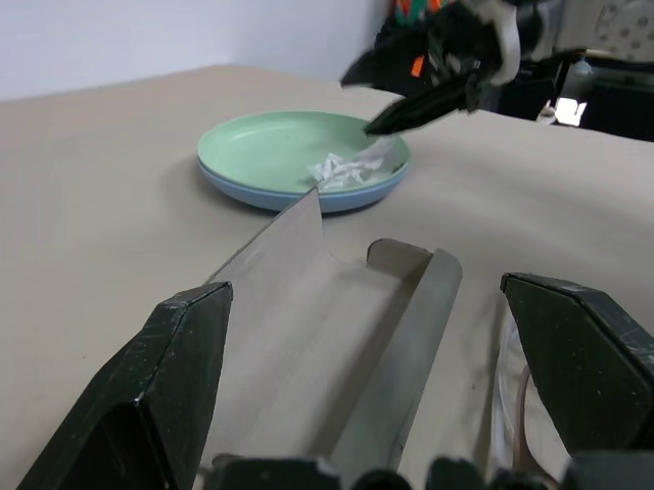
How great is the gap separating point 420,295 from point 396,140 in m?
0.223

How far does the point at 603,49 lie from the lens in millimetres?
267

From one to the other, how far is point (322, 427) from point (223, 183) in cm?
18.7

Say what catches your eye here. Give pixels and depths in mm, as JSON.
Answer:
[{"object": "light blue plate", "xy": [268, 197], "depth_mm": 270}]

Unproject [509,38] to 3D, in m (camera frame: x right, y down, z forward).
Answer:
(0.119, -0.137, 0.261)

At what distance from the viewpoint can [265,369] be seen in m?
0.169

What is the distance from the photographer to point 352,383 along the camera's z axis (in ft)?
0.544

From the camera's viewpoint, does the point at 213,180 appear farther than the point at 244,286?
Yes

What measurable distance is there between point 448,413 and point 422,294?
0.048 m

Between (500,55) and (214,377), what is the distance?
0.277 meters

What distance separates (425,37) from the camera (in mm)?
289

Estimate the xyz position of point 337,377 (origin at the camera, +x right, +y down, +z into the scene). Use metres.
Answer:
(0.004, 0.054, 0.168)

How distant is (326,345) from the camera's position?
182mm

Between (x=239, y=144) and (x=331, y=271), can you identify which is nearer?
(x=331, y=271)

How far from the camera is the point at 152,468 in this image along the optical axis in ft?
0.201

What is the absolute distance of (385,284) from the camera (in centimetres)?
21.7

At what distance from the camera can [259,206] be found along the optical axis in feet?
0.928

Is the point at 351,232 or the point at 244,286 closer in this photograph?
the point at 244,286
